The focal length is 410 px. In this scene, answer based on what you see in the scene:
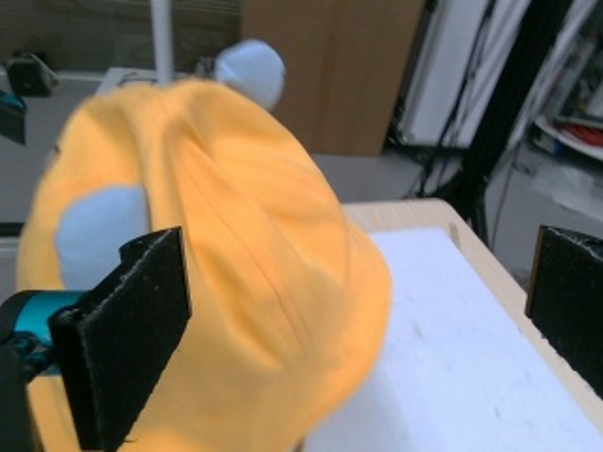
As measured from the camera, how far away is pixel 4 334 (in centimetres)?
6.7

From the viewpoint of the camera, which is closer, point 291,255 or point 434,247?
point 291,255

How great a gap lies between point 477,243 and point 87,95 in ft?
7.388

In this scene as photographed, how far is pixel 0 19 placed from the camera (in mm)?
2112

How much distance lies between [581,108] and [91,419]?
129.49 inches

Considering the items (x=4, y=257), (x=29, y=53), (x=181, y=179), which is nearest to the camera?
(x=181, y=179)

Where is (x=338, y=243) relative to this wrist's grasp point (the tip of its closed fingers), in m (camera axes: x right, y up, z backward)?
(0.007, -0.003, -0.102)

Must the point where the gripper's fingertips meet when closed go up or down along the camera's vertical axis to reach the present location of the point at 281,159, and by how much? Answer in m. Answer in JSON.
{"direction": "up", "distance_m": 0.040}

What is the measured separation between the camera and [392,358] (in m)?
0.425

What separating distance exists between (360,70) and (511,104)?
798 millimetres

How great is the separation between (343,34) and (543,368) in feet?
5.334

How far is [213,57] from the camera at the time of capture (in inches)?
93.32

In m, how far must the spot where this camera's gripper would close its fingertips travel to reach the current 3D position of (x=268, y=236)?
0.060

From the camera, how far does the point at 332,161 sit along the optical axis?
2.043 metres

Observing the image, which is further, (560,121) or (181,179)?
(560,121)

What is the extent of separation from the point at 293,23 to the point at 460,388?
163.3cm

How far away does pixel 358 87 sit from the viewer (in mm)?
1896

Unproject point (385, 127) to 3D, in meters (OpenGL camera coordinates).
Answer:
(0.422, 0.497, -2.046)

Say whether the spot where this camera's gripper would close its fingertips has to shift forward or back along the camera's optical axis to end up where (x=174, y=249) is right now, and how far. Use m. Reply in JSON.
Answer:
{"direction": "back", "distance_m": 0.023}

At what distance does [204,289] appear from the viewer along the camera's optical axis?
15.6 cm

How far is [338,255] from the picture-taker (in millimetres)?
212

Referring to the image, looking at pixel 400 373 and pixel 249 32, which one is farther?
pixel 249 32

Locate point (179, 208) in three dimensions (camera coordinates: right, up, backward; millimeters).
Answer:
(-45, 7, -153)

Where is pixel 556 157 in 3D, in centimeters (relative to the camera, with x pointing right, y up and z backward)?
(160.7, 43.3, -251.2)

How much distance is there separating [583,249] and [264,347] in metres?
0.125

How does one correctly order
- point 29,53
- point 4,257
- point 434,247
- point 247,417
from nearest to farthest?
point 247,417 < point 434,247 < point 4,257 < point 29,53

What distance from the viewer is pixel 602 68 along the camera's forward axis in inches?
100.95
